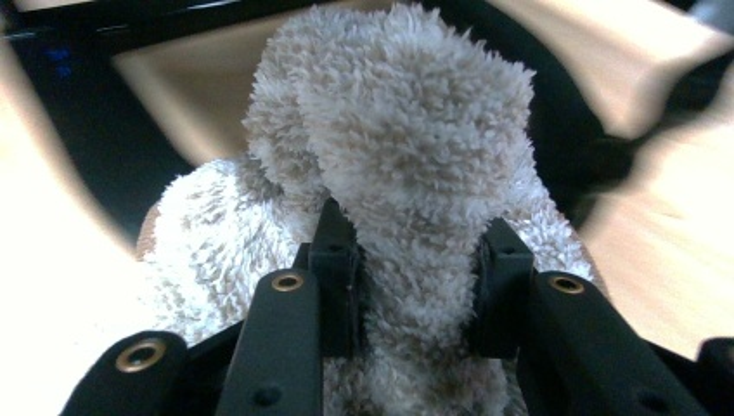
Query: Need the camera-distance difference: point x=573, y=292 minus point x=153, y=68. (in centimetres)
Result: -11.7
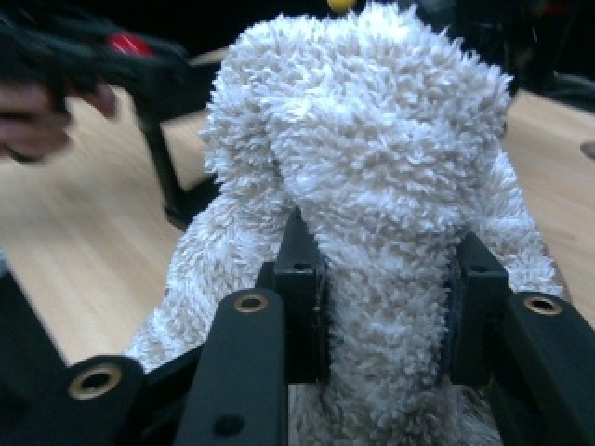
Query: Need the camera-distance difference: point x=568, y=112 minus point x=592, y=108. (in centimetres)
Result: -111.3
